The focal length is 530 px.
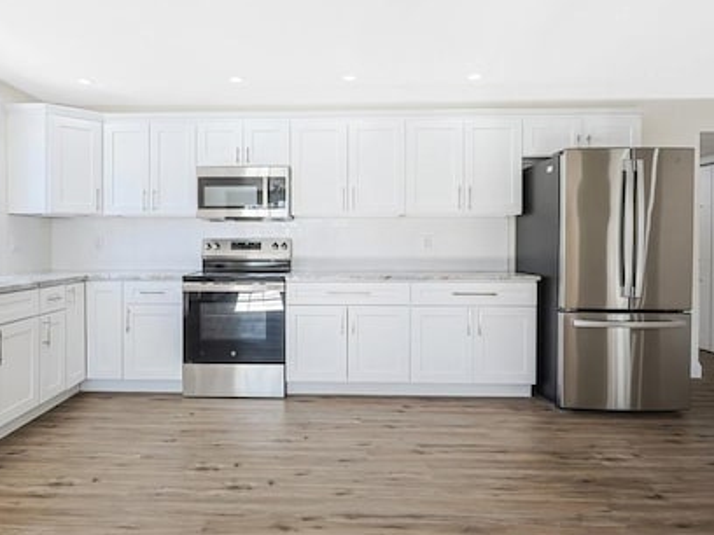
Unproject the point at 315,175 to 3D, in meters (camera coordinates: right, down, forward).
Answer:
(-0.36, -0.78, 4.40)

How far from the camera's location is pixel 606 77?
3962mm

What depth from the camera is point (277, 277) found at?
4176 millimetres

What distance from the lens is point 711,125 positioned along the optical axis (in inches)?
193

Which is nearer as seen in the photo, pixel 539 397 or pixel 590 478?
pixel 590 478

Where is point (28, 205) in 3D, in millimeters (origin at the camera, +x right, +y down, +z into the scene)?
(-2587, -489, 3933)

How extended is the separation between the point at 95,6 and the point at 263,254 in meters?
2.46

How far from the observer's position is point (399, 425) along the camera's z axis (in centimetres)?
363

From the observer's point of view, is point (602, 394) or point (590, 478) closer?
point (590, 478)

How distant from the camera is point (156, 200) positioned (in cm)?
435

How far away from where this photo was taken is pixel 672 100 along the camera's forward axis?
15.6ft

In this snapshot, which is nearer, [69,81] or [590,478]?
[590,478]

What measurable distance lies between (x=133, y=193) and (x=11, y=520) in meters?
2.70

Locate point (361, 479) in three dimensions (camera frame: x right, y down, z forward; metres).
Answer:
(0.01, 1.07, 2.81)

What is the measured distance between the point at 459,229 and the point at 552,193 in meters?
0.94

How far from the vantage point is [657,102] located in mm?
4808

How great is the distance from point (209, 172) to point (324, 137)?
101 centimetres

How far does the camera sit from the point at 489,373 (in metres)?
4.28

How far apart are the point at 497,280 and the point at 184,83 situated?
2.84m

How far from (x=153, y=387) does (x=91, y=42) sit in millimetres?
2625

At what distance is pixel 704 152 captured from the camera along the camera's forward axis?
603cm
